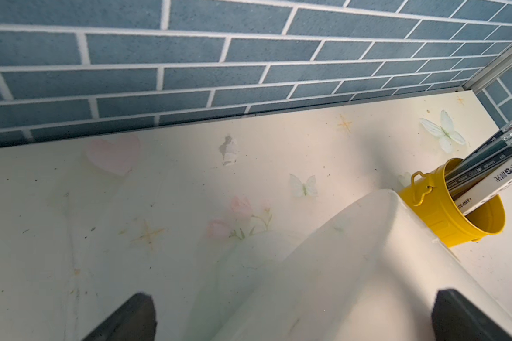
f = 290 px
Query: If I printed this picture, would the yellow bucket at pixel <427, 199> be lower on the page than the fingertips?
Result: No.
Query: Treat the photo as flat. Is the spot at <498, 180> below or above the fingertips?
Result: Above.
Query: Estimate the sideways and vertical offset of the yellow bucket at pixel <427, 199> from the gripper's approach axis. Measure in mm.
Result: Right: 167 mm and down: 150 mm.
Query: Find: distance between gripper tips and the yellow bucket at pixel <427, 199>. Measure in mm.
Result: 320 mm.
